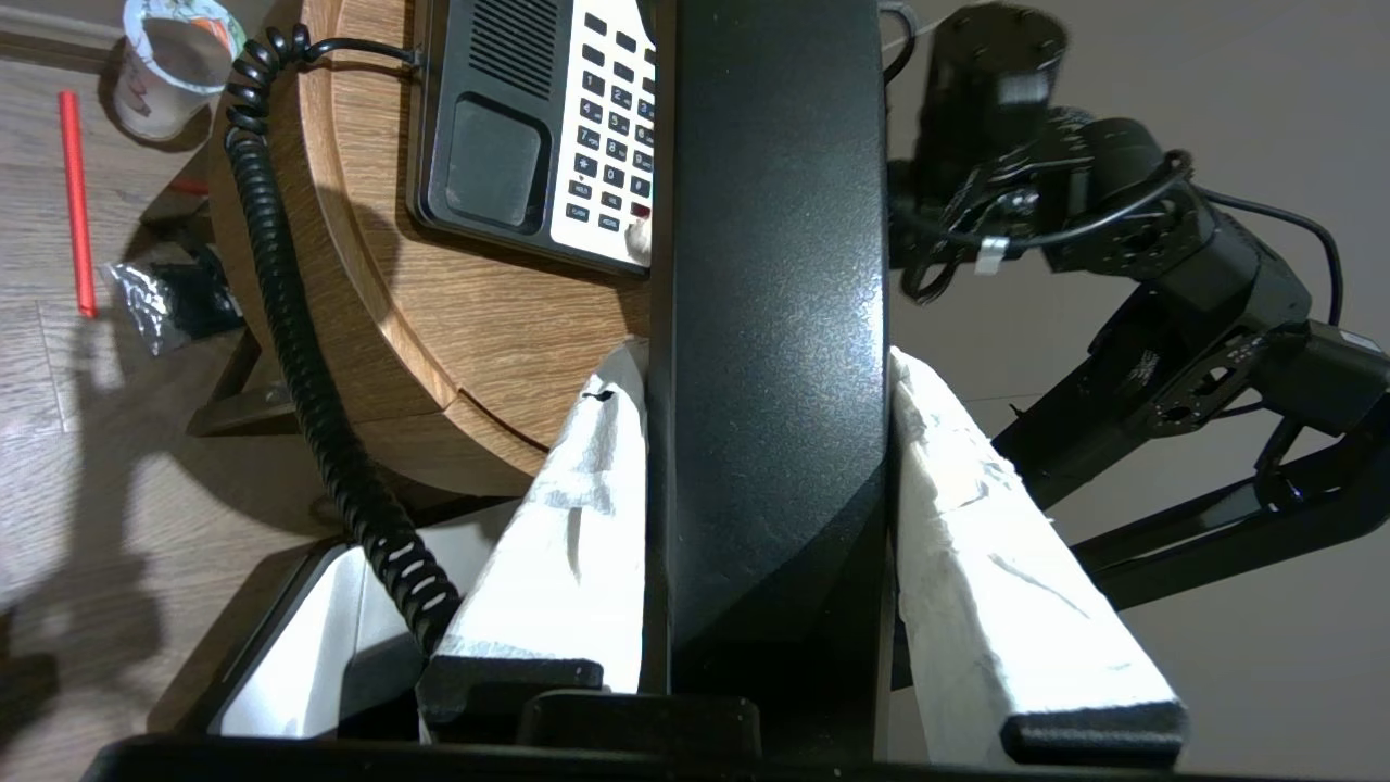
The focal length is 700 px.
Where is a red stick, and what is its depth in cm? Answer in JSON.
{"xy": [75, 205], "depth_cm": 71.4}
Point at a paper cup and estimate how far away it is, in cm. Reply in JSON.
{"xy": [174, 65], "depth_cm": 66.0}
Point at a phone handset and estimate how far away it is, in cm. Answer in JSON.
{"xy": [771, 273], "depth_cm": 9.4}
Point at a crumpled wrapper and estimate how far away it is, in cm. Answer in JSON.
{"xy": [174, 304], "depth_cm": 76.9}
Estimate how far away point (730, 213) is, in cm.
9.5
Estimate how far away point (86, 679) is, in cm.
68.6
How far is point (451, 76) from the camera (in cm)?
33.1
